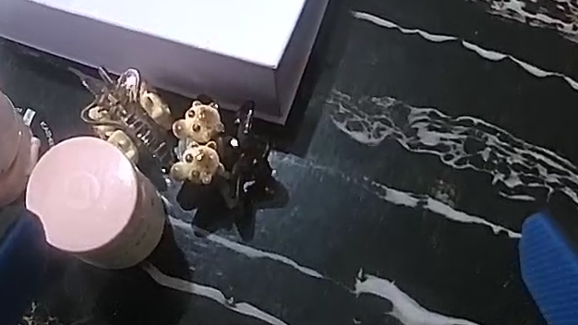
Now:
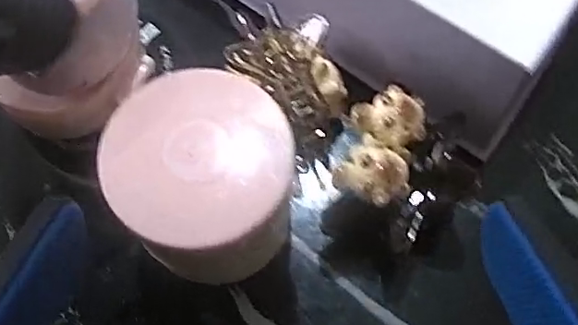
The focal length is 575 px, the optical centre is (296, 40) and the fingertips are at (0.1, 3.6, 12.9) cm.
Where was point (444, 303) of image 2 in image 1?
[284, 230]
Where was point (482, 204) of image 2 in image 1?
[290, 154]
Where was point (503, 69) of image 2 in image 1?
[258, 70]
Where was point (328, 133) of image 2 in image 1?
[168, 142]
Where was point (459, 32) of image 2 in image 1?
[223, 56]
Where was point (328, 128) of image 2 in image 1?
[167, 139]
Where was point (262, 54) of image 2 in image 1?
[107, 105]
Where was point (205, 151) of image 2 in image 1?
[87, 189]
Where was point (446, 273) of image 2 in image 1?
[278, 209]
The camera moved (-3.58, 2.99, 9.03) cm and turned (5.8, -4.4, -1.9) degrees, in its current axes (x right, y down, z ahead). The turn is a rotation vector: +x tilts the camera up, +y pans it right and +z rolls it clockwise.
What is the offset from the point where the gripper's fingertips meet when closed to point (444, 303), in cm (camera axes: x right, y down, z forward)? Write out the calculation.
Same point in image 1: (284, 230)
Lens distortion: too large to triangulate
Depth ≈ 18.8 cm
Right of the camera ≈ 5.4 cm
Down from the camera ≈ 9.5 cm
From the fingertips = (right, down, depth) - fingertips = (5.4, 9.5, 18.8) - (0.1, 3.6, 12.9) = (5.3, 5.9, 5.9) cm
Is that point where the fingertips would close? no
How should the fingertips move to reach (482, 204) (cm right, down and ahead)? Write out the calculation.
Same point in image 1: (290, 154)
Lens distortion: too large to triangulate
Depth ≈ 20.8 cm
Right of the camera ≈ 7.2 cm
Down from the camera ≈ 6.3 cm
From the fingertips = (right, down, depth) - fingertips = (7.2, 6.3, 20.8) - (0.1, 3.6, 12.9) = (7.1, 2.7, 7.9) cm
Is that point where the fingertips would close? no
